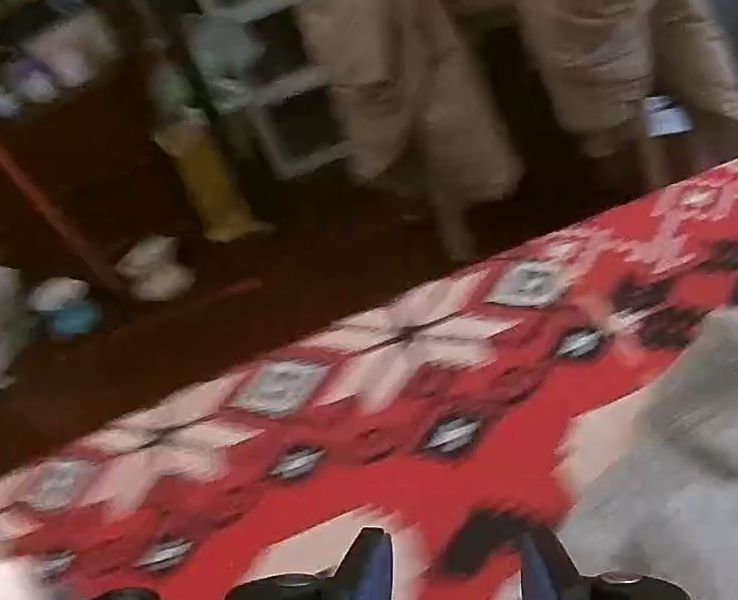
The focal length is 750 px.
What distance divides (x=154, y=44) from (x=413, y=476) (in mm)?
1453

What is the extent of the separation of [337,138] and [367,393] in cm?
154.1

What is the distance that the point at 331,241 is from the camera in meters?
1.539

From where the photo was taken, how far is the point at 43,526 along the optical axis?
336 mm

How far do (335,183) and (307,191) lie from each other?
0.075 metres

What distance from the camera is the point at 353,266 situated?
143.4 cm

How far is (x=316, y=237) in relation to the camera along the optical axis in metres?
1.575

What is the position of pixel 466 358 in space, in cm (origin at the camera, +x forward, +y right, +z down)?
(32.8, 4.3, 2.6)

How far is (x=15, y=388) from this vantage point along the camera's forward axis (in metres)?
1.602

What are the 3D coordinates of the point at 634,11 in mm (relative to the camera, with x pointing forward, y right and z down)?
(907, 345, -398)

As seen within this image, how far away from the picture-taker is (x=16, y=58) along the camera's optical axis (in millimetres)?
1493

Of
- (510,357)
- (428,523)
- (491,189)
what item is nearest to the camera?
(428,523)

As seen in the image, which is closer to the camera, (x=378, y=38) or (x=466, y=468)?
(x=466, y=468)

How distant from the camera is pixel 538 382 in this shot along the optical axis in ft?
0.982

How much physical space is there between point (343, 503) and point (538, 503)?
77mm

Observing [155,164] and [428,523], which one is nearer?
[428,523]

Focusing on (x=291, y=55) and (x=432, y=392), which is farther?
(x=291, y=55)

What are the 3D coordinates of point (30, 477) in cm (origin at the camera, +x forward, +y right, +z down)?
(37.2, -18.9, 9.2)

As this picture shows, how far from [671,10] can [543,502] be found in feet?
3.136

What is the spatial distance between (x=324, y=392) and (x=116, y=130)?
1360 mm

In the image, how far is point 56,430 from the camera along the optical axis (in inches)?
55.53

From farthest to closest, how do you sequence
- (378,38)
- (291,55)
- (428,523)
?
1. (291,55)
2. (378,38)
3. (428,523)

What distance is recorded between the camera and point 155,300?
1.620 m
